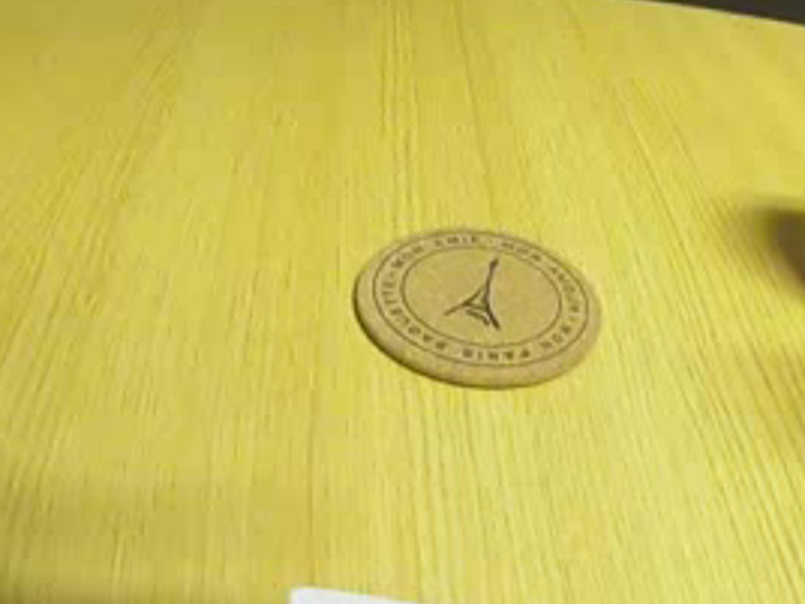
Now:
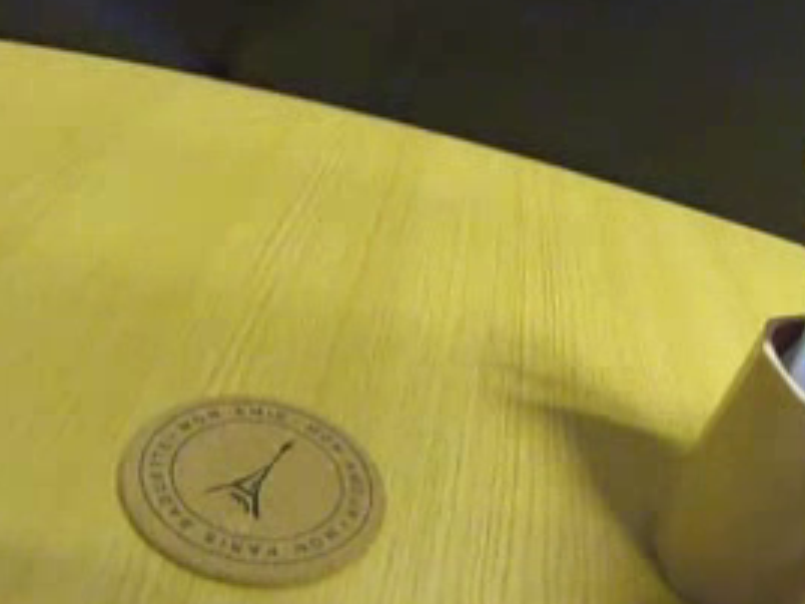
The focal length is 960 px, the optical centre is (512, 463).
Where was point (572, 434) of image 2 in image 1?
[718, 216]
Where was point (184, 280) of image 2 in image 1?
[327, 146]
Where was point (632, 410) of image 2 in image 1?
[756, 189]
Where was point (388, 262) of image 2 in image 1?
[496, 102]
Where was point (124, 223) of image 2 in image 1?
[244, 107]
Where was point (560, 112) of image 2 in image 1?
out of view
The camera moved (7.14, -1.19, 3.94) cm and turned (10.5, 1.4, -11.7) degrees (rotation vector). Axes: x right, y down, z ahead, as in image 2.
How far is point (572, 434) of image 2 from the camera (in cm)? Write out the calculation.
Same point in image 1: (718, 216)
Lens distortion: too large to triangulate
Depth: about 38.2 cm
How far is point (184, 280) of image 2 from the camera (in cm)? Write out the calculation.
Same point in image 1: (327, 146)
Lens distortion: too large to triangulate
Depth: about 37.7 cm
